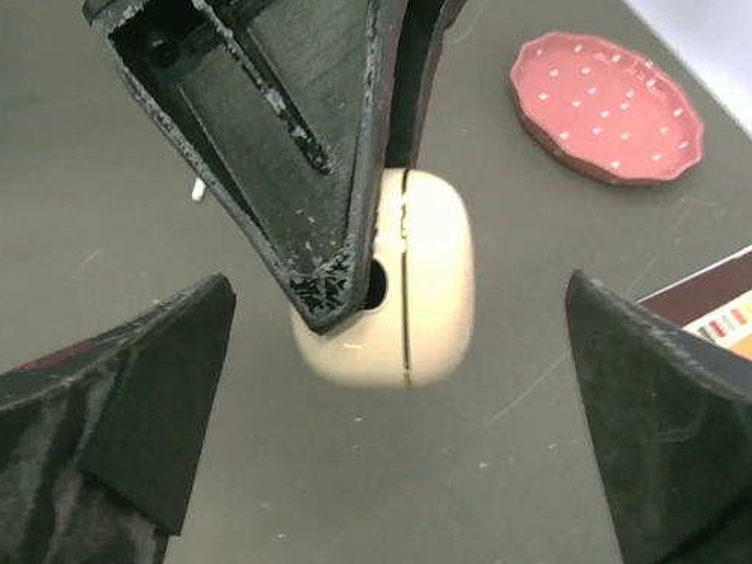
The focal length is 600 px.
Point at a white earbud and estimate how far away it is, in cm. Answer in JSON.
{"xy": [409, 339], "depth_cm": 13.6}
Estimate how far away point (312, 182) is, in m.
0.129
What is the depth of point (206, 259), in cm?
38.6
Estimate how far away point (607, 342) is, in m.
0.120
